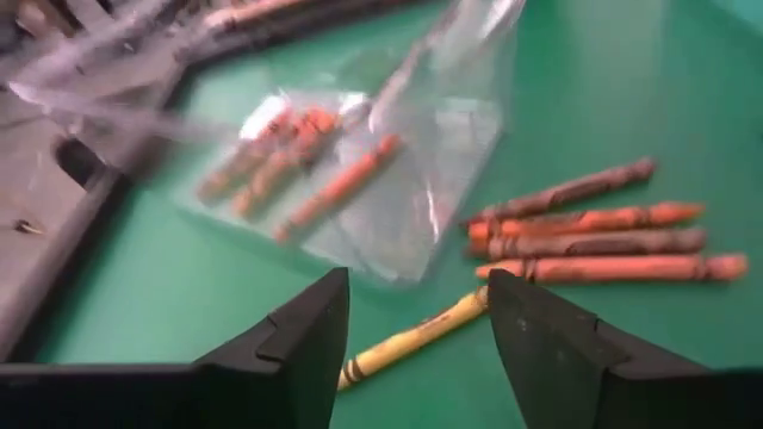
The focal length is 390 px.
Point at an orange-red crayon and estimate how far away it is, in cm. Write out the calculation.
Pixel: (346, 185)
Endpoints: (278, 239), (399, 140)
Span in the image = √((399 - 278)² + (239 - 140)²) = 156 px
Physical span ≈ 9.4 cm
Distance = focal length · physical span / span in the image = 390 · 9.4 / 156 = 23.5 cm
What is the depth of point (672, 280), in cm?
14.5
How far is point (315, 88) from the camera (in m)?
0.31
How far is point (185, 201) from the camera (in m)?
0.27
